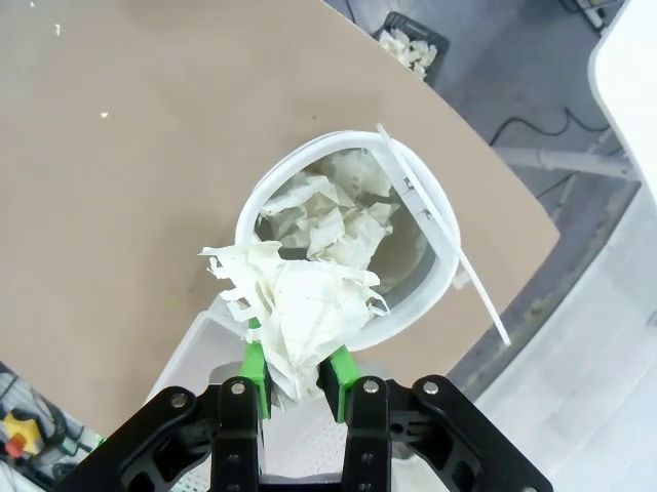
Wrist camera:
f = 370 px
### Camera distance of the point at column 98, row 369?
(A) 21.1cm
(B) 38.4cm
B

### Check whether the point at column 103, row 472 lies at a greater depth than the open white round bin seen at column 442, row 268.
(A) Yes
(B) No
B

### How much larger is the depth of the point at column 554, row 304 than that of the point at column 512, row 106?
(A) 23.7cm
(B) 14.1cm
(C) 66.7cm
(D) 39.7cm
A

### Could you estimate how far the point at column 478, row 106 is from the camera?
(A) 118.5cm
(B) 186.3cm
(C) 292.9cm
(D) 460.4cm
A

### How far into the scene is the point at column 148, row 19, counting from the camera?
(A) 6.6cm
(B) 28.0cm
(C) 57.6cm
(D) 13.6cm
B

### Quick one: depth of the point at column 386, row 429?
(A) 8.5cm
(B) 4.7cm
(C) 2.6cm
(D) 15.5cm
A

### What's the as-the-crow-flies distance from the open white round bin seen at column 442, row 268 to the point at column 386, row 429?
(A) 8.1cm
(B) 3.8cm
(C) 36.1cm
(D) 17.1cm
D

